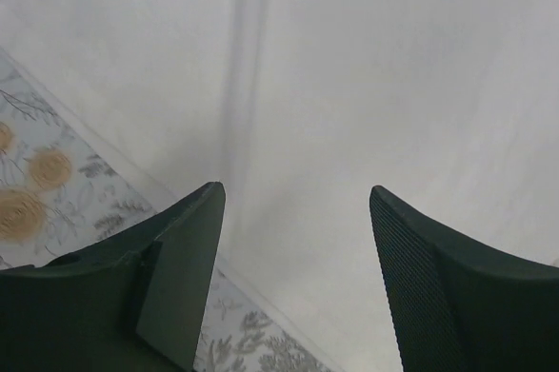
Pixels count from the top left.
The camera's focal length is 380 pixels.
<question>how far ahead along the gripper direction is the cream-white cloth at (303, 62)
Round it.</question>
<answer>Approximately 6 inches.</answer>
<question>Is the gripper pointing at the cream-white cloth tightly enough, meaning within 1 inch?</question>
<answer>no</answer>
